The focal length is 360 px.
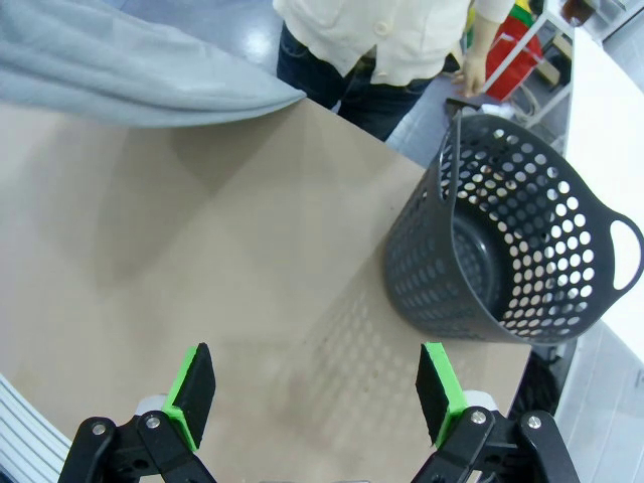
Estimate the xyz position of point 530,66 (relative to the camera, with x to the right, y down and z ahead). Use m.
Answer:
(1.117, -0.998, 1.559)

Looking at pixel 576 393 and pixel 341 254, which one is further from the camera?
pixel 576 393

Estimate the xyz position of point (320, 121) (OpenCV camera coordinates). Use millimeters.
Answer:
(-4, -199, 529)

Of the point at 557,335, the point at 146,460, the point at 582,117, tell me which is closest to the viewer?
the point at 146,460

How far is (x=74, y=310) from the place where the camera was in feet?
1.24

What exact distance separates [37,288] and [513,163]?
62.8 cm

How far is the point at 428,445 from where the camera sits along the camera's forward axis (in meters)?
0.42

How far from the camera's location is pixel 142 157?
0.45 meters

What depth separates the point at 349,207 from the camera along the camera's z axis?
0.49 m

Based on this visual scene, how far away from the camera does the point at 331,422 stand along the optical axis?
40.9 cm

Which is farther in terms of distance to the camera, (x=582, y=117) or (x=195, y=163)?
(x=582, y=117)

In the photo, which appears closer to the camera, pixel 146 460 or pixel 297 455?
pixel 146 460

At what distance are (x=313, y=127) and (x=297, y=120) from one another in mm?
27

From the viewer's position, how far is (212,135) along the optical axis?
485mm

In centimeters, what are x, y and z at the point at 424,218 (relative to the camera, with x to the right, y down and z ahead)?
(9.2, -3.1, 32.3)

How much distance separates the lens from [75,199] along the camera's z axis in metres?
0.41

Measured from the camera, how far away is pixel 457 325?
355mm

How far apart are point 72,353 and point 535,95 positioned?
274.1 cm

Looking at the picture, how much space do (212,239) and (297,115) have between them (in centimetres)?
23.0

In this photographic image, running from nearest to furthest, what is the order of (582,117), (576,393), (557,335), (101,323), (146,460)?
(146,460), (557,335), (101,323), (582,117), (576,393)

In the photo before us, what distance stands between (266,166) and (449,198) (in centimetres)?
29.1

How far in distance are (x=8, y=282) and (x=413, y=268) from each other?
518 mm

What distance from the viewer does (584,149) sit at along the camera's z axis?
69.5cm
